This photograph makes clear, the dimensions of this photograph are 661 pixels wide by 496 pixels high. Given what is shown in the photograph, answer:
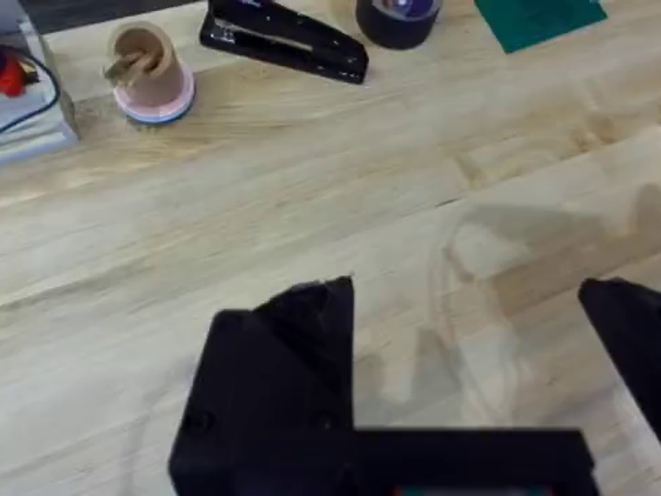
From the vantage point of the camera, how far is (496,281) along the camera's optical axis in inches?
20.28

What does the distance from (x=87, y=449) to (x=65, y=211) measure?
219 millimetres

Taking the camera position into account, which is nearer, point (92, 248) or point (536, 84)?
point (92, 248)

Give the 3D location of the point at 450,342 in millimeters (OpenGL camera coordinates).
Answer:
(120, -94, -492)

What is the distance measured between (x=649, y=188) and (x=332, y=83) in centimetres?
38.7

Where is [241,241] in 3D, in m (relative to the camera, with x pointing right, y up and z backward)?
(-0.087, 0.006, -0.501)

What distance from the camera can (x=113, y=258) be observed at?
0.483 metres

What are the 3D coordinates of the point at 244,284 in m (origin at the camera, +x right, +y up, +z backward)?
(-0.083, -0.035, -0.488)

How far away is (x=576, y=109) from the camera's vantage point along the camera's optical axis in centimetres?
59.0

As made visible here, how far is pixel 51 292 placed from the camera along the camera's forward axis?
0.468 meters

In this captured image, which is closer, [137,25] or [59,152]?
[137,25]

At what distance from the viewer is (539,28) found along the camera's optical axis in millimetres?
618

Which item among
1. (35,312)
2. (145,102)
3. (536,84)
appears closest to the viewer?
(35,312)

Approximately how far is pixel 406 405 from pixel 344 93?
34.0 cm

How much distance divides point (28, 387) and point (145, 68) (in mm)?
300

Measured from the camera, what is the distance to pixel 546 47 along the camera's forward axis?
2.010ft

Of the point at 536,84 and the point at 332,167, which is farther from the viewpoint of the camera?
the point at 536,84

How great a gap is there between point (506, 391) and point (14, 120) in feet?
1.714

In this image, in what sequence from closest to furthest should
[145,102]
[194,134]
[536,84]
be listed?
[145,102], [194,134], [536,84]

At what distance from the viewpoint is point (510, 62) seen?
23.60 inches

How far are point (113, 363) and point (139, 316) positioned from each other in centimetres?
4.6

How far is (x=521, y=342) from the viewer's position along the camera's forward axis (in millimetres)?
499

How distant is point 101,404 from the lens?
44.5cm
